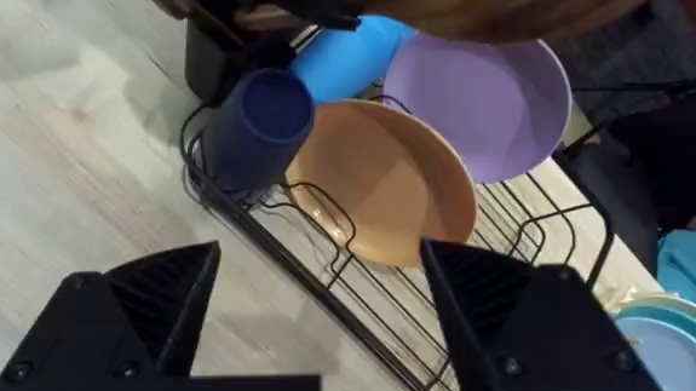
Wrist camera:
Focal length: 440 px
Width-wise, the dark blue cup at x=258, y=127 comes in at 2 in.
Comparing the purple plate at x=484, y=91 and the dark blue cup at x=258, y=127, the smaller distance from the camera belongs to the dark blue cup.
